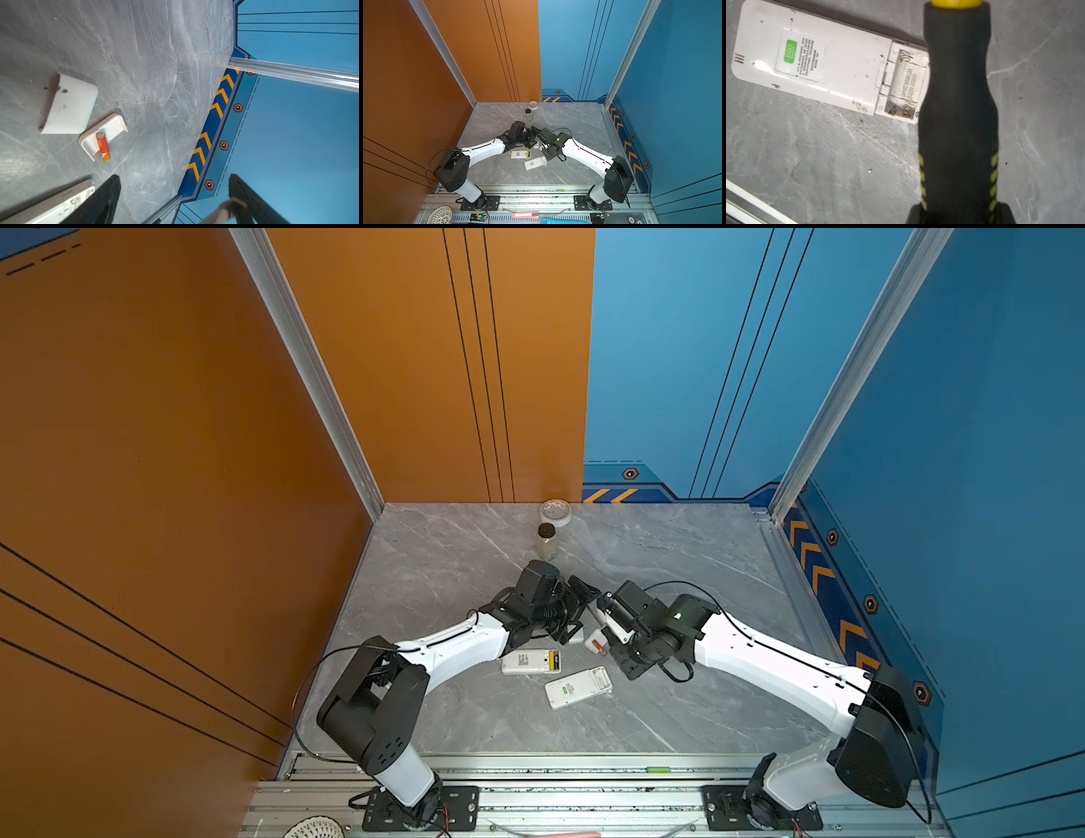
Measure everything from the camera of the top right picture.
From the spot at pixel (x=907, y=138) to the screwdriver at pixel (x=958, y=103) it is 16 cm.
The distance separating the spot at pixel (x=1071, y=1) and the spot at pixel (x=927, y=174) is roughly 18 cm.
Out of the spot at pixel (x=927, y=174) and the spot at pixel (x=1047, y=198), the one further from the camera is the spot at pixel (x=1047, y=198).
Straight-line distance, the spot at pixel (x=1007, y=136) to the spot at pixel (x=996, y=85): 4 cm.
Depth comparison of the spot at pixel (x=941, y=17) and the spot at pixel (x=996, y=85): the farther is the spot at pixel (x=996, y=85).
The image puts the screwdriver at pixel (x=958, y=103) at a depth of 7 cm.
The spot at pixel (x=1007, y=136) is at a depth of 21 cm.
